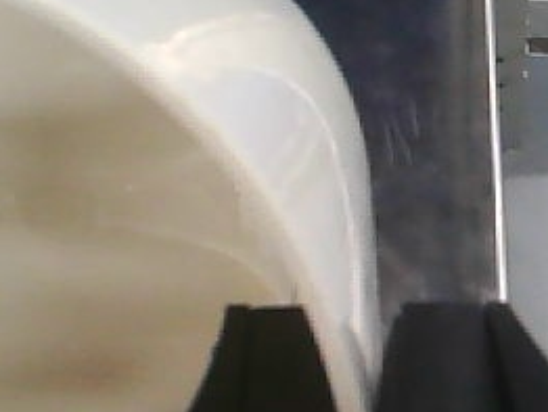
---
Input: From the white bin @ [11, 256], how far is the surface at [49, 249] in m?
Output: 0.006 metres
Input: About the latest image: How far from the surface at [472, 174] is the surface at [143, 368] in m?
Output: 0.116 metres
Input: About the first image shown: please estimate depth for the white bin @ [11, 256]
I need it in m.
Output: 0.178 metres
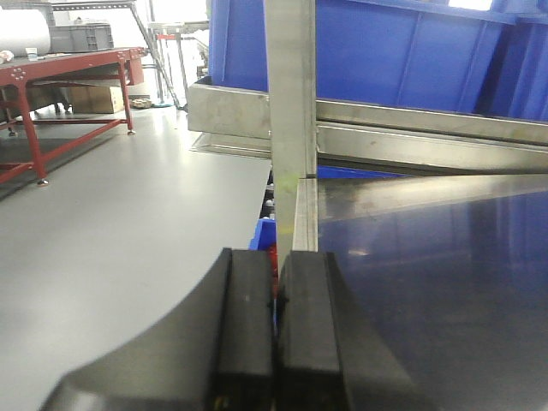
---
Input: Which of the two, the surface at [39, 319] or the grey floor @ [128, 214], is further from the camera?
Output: The grey floor @ [128, 214]
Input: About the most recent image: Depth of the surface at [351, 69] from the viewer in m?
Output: 0.667 metres
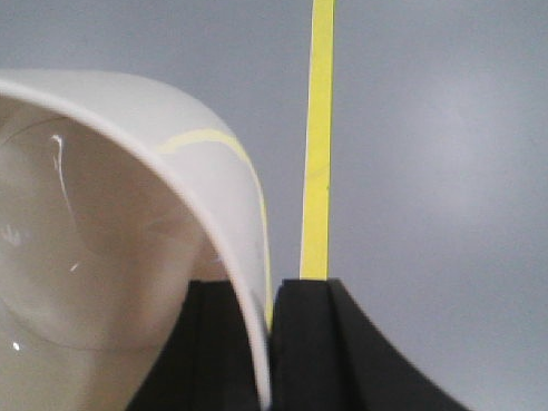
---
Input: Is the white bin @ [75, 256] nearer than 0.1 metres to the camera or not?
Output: Nope
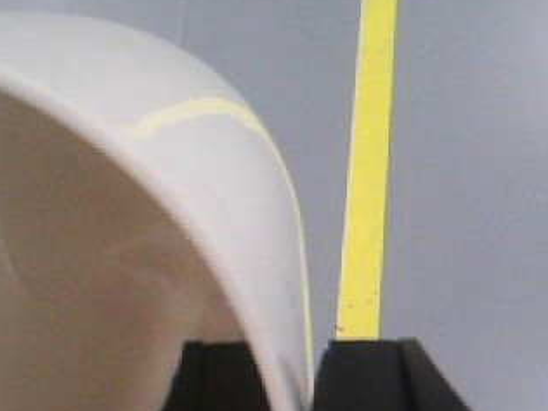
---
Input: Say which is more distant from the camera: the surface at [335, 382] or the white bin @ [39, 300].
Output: The white bin @ [39, 300]
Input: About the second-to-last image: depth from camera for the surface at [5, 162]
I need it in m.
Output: 0.168 metres
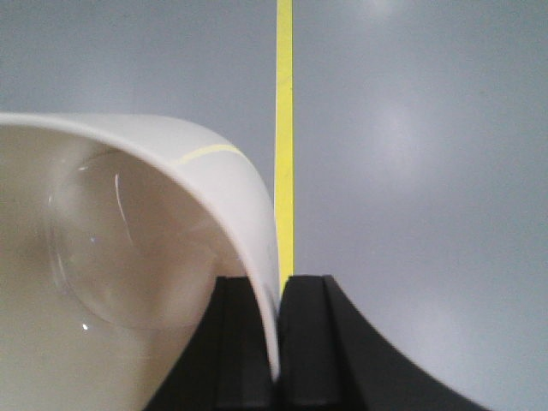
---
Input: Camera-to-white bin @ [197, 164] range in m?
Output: 0.102 metres
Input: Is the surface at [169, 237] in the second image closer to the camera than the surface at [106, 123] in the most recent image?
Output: Nope
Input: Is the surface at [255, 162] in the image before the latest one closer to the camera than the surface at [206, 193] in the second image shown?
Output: Yep
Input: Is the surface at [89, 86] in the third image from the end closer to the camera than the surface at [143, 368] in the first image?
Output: Yep
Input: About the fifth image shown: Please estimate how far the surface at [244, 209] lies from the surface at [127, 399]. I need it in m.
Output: 0.106 metres
